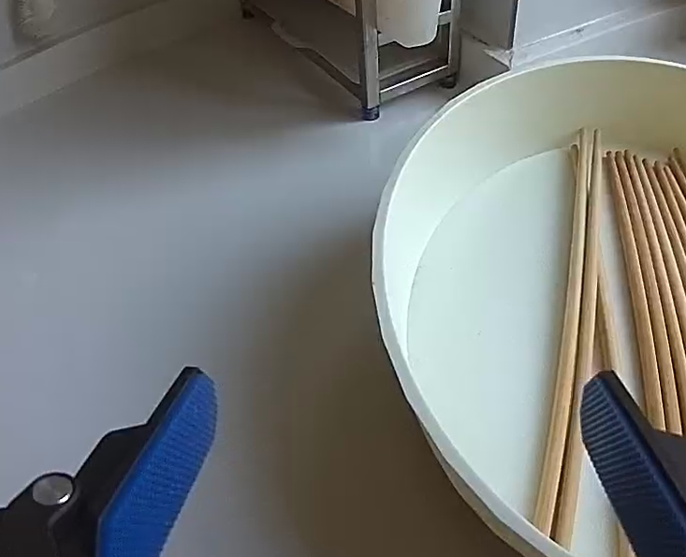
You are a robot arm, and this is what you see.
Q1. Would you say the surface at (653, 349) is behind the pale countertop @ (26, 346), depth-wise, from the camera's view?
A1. No.

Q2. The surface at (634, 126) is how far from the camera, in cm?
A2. It's about 30.3 centimetres away.

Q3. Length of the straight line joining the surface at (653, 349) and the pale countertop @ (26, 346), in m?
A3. My estimate is 0.322 metres.

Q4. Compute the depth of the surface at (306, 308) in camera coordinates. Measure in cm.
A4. The depth is 29.5 centimetres.

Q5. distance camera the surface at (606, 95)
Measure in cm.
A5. Approximately 29.3 centimetres.

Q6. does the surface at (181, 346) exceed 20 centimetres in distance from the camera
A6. Yes.

